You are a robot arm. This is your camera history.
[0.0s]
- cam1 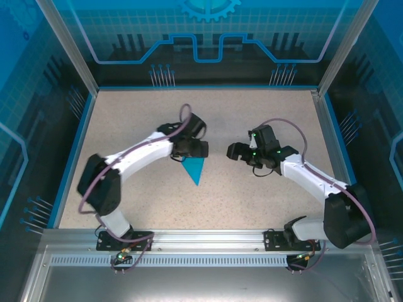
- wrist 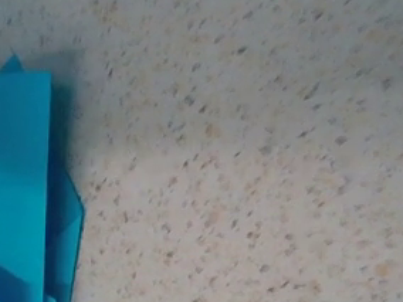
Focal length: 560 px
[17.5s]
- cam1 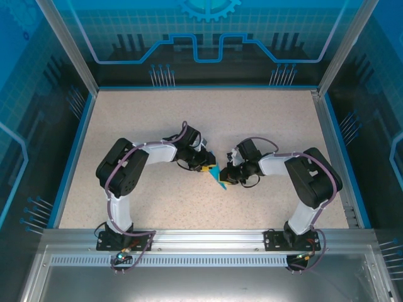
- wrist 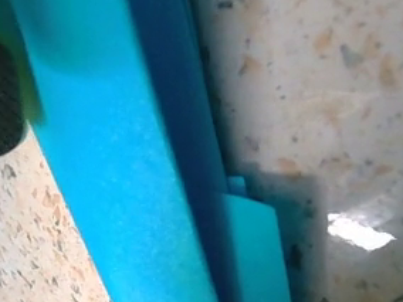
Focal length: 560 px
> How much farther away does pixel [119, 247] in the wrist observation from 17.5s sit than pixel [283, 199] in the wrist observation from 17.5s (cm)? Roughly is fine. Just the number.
2
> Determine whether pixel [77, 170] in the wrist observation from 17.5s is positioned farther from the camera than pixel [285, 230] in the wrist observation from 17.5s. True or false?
true
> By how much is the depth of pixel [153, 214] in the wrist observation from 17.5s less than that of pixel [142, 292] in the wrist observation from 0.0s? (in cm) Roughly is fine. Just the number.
15
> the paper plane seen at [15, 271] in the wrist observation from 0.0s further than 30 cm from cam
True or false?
false
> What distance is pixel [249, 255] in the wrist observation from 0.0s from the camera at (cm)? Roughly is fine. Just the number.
20
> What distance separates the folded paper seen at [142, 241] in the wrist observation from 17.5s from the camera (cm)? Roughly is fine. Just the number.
8
